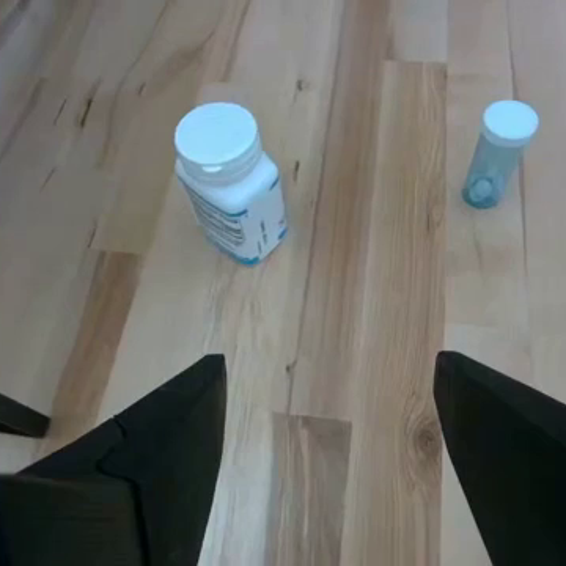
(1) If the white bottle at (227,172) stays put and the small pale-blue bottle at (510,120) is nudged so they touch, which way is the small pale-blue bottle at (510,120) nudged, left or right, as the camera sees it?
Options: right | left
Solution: left
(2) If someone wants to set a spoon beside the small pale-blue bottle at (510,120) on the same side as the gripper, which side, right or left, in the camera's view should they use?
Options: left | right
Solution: left
